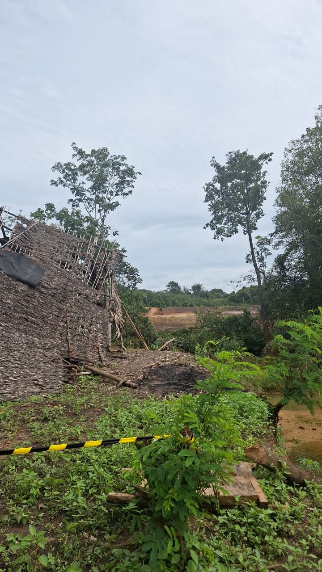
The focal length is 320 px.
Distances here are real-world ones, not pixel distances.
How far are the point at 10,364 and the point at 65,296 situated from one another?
339 cm

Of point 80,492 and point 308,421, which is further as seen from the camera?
point 308,421

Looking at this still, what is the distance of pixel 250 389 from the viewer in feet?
27.0

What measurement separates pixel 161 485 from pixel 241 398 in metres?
2.92

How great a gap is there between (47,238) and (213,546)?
10.6 m

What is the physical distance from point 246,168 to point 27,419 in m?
14.0

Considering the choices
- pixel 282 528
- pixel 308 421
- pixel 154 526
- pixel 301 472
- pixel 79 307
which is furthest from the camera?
pixel 79 307

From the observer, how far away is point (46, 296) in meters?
8.78

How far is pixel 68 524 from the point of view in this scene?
8.81 feet

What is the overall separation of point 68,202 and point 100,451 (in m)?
19.9

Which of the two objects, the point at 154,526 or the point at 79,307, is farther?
the point at 79,307

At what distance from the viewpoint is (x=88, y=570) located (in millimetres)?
2330

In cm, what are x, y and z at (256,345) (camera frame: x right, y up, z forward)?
(416, -260, 1403)

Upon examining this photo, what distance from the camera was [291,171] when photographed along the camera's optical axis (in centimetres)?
1262

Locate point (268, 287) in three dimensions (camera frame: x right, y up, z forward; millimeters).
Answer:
(4601, -67, 13773)

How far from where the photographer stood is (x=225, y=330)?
15.2m

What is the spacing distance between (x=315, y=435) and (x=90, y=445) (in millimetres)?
4622

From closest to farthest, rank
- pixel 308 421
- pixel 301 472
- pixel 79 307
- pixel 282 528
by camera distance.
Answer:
1. pixel 282 528
2. pixel 301 472
3. pixel 308 421
4. pixel 79 307

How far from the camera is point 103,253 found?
1325 cm

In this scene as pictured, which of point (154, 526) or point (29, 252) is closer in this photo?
point (154, 526)

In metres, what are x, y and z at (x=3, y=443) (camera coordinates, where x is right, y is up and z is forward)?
(-2.05, -2.05, 4.20)

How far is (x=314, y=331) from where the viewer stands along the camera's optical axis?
435 cm

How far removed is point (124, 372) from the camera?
27.8 feet
